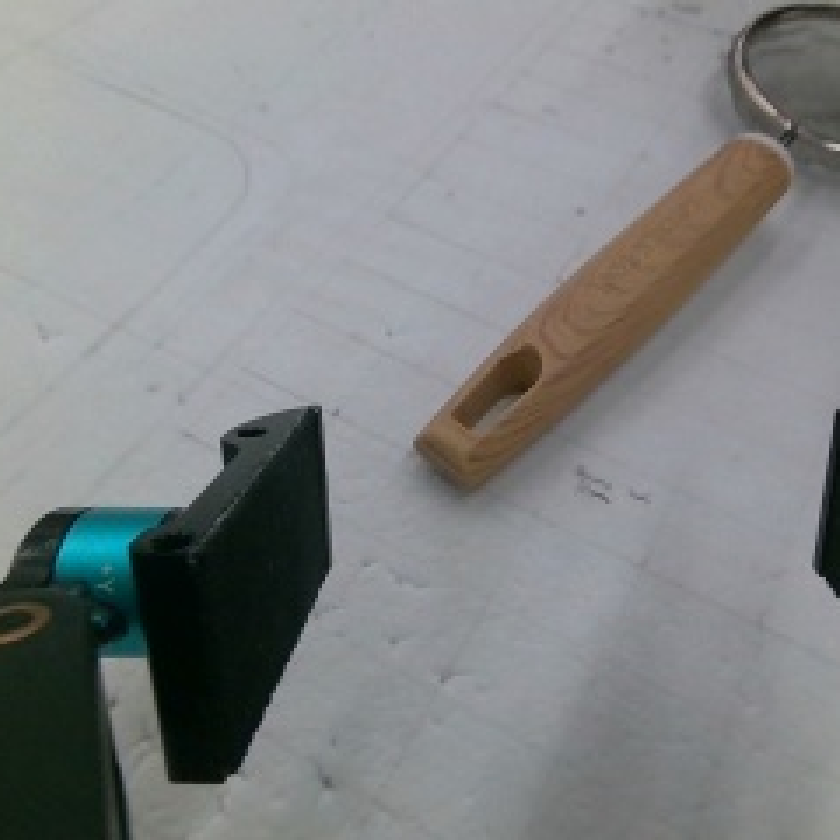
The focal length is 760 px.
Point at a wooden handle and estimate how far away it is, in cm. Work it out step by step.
Pixel: (652, 267)
Edge pixels: (577, 275), (639, 341)
Size in pixels = √((639 - 577)² + (341 - 275)²) = 91 px
True size ≈ 2.0 cm
Depth = focal length × true size / size in pixels = 760 × 2.0 / 91 = 16.7 cm
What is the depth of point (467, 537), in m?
0.15
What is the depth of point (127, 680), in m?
0.11
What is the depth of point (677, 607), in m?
0.14
